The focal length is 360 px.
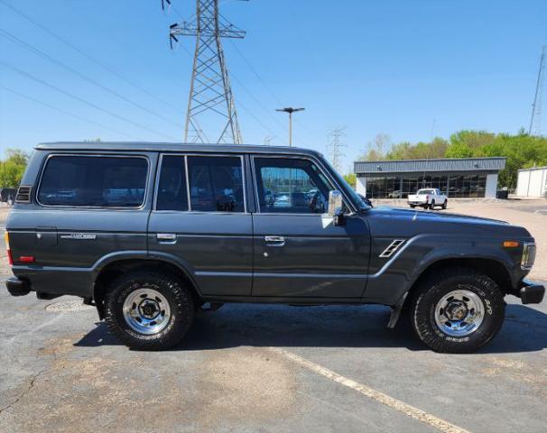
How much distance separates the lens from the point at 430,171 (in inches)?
1826

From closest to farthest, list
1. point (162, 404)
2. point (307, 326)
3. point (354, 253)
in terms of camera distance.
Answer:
point (162, 404), point (354, 253), point (307, 326)

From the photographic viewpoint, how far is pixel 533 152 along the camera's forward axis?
256 ft

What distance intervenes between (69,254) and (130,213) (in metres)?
0.75

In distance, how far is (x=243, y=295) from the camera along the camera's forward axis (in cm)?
376

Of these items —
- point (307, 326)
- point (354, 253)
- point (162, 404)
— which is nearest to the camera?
point (162, 404)

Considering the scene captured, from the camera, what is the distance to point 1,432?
252 centimetres

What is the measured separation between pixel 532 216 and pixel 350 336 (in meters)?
22.7

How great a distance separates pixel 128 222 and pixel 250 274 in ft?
4.39

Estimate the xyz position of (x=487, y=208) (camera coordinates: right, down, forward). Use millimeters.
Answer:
(17401, -623, 29188)

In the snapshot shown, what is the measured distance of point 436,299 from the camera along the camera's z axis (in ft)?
12.2

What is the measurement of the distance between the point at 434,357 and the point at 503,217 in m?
19.9

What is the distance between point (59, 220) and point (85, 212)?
0.26 m

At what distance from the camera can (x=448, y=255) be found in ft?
11.8

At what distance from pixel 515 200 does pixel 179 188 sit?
5167 centimetres

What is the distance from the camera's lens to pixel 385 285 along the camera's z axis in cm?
367

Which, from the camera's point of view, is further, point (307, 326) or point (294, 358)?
point (307, 326)

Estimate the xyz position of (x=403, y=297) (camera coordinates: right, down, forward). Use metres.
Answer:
(1.33, 0.83, 3.70)

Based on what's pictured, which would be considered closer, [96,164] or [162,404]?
[162,404]

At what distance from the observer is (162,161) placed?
3758 millimetres

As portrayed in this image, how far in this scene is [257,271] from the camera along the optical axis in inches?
144

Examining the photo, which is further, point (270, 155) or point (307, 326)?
point (307, 326)

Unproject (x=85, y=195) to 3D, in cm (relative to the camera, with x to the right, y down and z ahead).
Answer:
(-196, -22, 374)
